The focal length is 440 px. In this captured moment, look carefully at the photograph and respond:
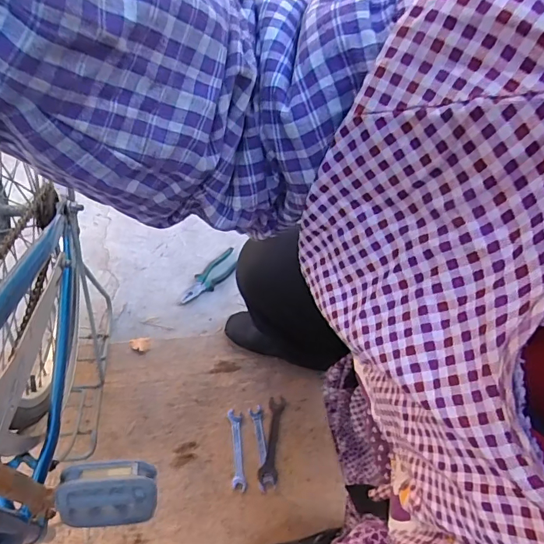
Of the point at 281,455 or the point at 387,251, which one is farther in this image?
the point at 281,455

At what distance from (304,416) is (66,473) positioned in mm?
560

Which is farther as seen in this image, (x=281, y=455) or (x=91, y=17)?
(x=281, y=455)

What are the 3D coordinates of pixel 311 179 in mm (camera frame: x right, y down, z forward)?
(18, -47, 237)

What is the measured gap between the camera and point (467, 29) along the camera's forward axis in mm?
183

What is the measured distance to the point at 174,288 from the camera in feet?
3.469

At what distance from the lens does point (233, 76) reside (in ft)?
0.706

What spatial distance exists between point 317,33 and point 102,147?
11.6 centimetres

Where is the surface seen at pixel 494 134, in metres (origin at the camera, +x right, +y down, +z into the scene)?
(0.079, -0.049, 0.181)

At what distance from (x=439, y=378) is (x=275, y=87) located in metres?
0.154

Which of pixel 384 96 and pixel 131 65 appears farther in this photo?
pixel 384 96

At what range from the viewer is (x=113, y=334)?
35.61 inches

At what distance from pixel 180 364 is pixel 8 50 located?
0.796 m

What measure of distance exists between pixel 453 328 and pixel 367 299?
45mm

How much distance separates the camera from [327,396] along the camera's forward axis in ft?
2.163

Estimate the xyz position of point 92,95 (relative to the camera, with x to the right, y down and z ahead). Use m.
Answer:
(-0.072, -0.069, 0.169)

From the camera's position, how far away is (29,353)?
1.385ft

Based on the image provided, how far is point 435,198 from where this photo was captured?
0.665 feet

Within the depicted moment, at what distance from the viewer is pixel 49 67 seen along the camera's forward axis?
146 mm

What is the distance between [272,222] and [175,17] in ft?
0.462

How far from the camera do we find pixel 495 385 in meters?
0.167

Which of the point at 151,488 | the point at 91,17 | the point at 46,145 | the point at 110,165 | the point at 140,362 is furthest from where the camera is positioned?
the point at 140,362

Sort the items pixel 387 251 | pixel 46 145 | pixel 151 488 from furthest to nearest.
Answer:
1. pixel 151 488
2. pixel 387 251
3. pixel 46 145
